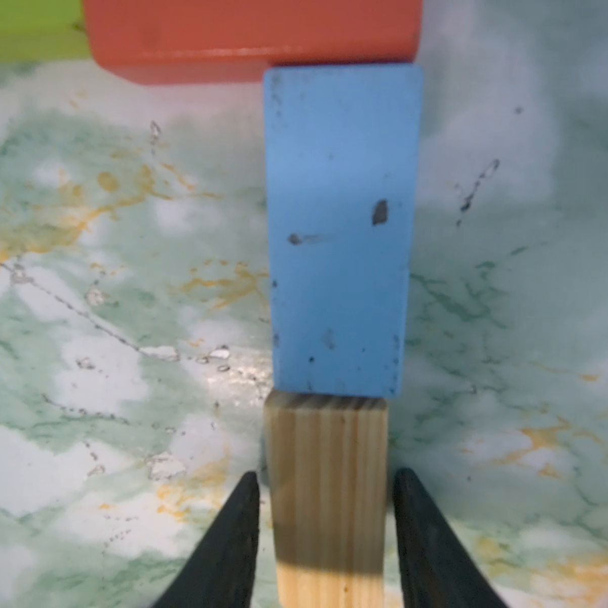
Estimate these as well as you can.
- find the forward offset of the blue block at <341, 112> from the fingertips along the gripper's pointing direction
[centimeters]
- ~0.7 cm
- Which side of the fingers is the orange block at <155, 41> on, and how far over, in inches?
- left: 1.2 in
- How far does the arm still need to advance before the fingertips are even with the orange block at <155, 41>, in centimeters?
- ~1.2 cm
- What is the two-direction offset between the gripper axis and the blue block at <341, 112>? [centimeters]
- right: 0.4 cm, then up: 8.8 cm
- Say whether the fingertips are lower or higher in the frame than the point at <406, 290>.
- lower
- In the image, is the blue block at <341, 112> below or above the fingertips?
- above
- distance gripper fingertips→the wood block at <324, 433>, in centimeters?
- ~2.7 cm
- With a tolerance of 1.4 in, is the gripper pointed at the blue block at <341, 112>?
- no
